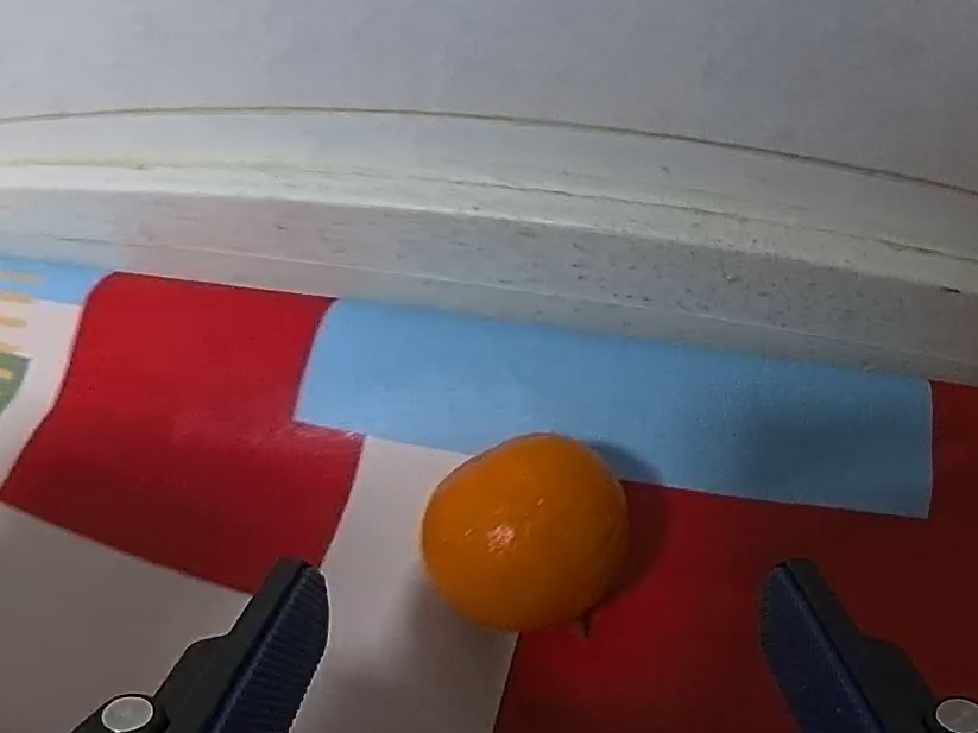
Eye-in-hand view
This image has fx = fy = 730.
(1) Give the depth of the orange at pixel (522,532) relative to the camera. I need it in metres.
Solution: Maybe 0.126 metres.
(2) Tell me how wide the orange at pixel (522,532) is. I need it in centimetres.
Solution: The orange at pixel (522,532): about 3.9 centimetres.
